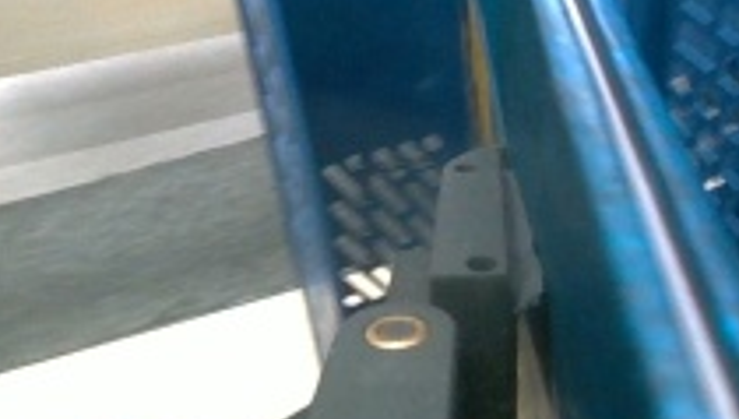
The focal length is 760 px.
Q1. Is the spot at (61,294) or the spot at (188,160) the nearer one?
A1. The spot at (61,294)

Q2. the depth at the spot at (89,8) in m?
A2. 1.40 meters

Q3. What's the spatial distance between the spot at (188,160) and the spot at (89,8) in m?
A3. 0.36 meters

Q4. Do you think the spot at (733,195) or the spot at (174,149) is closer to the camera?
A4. The spot at (733,195)

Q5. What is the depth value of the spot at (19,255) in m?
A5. 1.47 meters

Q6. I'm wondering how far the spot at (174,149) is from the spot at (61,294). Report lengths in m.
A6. 0.40 meters

